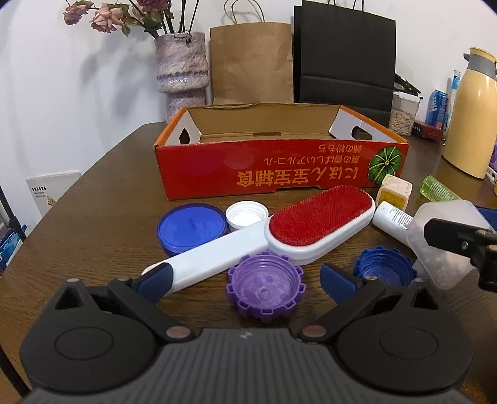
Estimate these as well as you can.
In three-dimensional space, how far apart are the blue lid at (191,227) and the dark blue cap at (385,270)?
6.9 in.
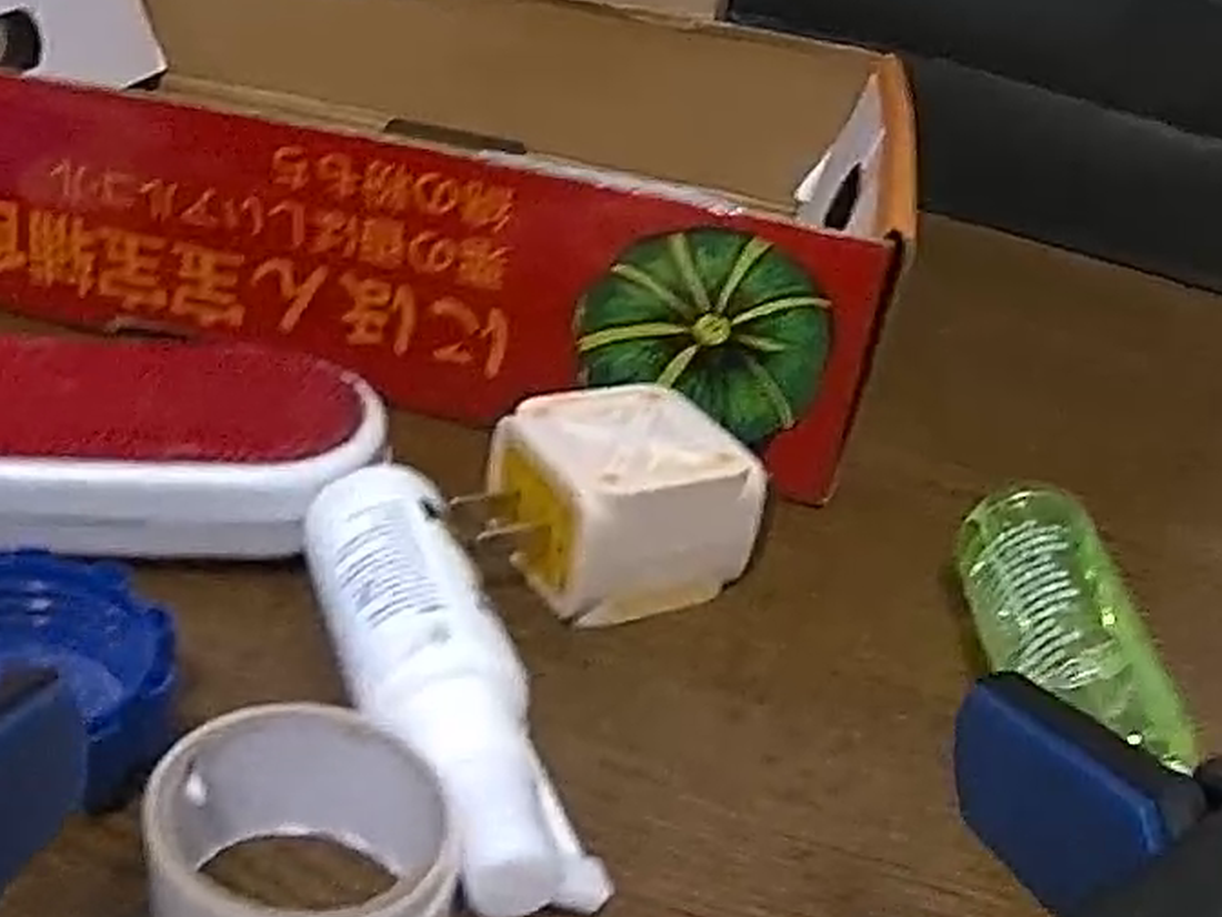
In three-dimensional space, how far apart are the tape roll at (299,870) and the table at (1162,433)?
12.1 in.
